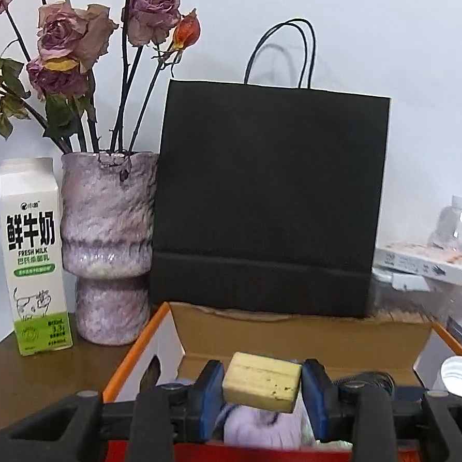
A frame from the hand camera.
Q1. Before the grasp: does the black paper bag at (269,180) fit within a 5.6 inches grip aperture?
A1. No

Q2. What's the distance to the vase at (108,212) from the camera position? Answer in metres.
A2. ~0.402 metres

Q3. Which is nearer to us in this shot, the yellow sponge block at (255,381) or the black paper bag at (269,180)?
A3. The yellow sponge block

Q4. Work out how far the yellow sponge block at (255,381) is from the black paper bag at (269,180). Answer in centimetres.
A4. ~30.9 centimetres

